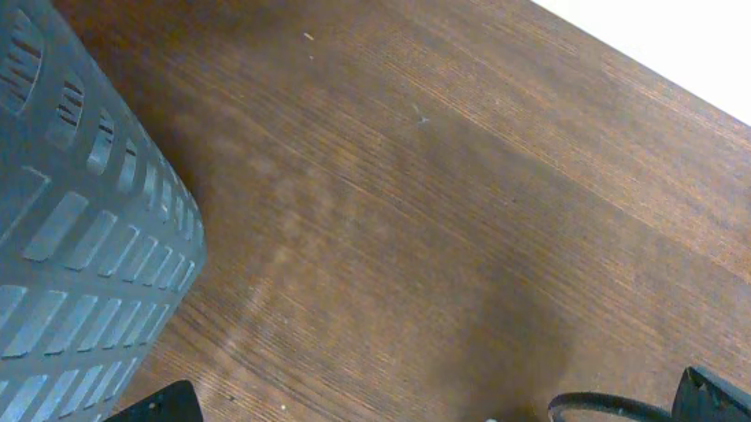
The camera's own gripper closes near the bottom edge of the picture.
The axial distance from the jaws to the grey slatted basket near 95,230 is 0.094 metres.
